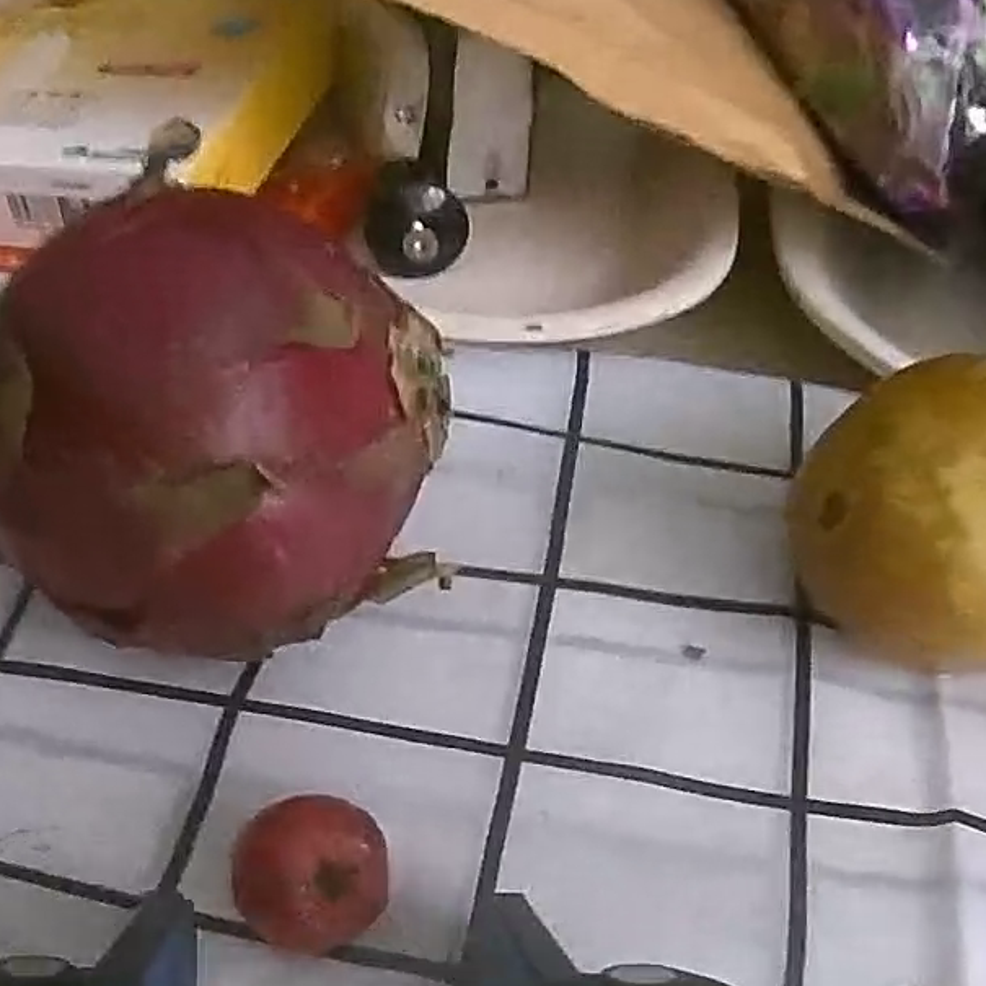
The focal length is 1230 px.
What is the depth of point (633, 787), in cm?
18.6
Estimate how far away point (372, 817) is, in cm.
18.5
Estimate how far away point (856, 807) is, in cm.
17.9
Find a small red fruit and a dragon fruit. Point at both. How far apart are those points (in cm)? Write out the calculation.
Small red fruit: pixel (312, 871), depth ~ 16.3 cm
Dragon fruit: pixel (198, 422), depth ~ 16.3 cm
Offset across the image ~ 6.2 cm
Depth offset = 16.3 - 16.3 = 0.0 cm
Distance = sqrt(offset across the image**2 + depth offset**2) = sqrt(6.2**2 + 0.0**2) = 6.2 cm
